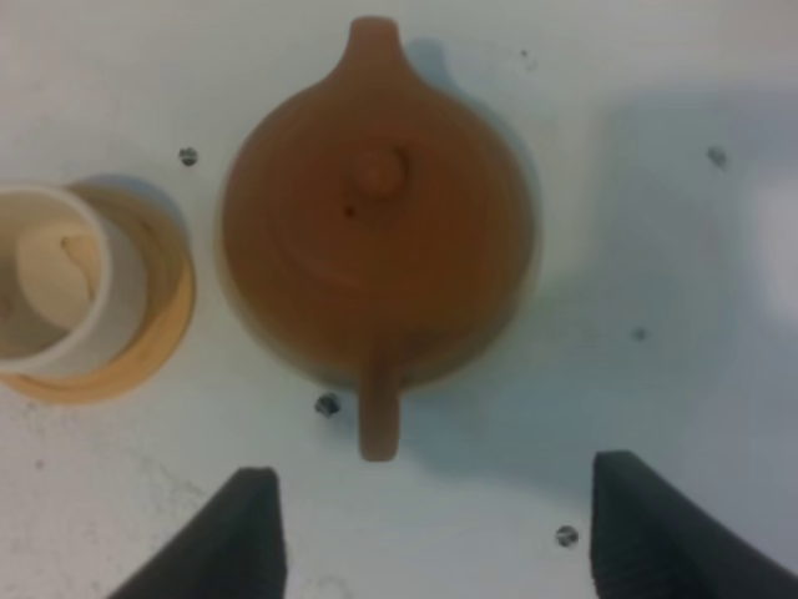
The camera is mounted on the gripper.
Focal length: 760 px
Is the brown teapot less than 5cm from where the fingers end? Return a boolean. False
